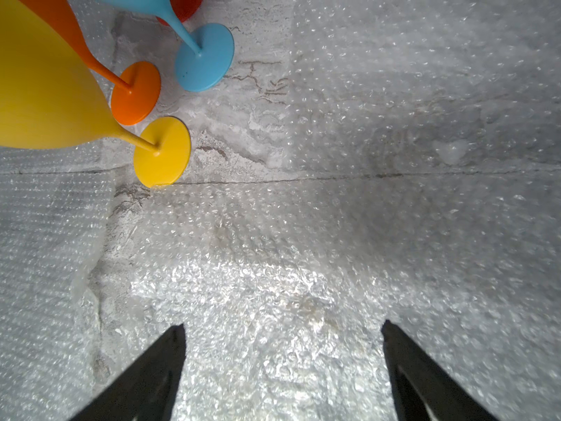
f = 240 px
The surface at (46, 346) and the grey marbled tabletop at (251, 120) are 32 centimeters apart.
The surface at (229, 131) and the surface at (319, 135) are 9 centimeters apart.
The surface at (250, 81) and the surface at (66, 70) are 14 centimeters apart.
